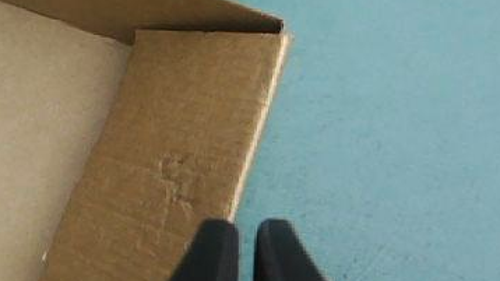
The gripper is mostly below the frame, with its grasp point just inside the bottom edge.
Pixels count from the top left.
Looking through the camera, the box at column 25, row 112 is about 13.9 inches away.
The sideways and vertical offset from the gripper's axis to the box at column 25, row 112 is 4.3 inches to the left and 2.5 inches down.
